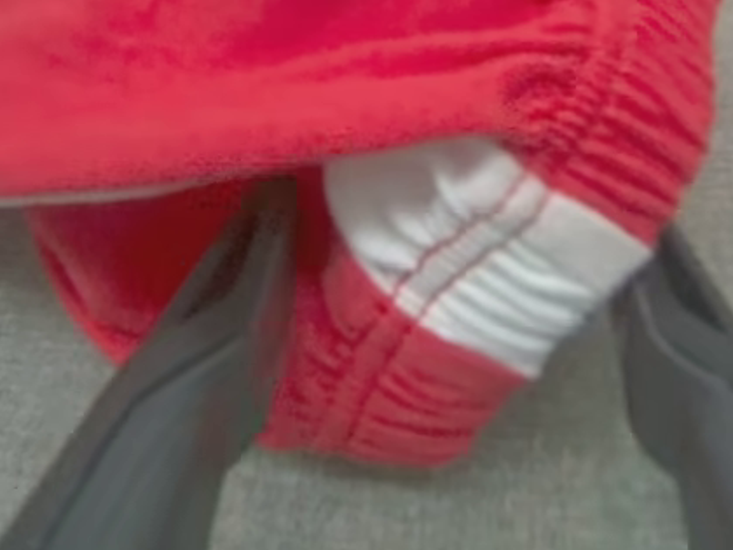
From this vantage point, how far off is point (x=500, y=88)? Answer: Its depth is about 8.1 centimetres.
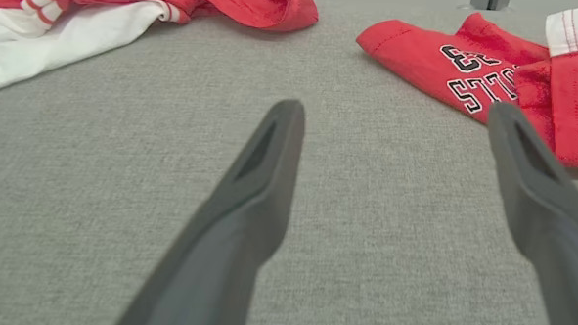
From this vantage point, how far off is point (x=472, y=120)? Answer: Its depth is about 27.6 centimetres.
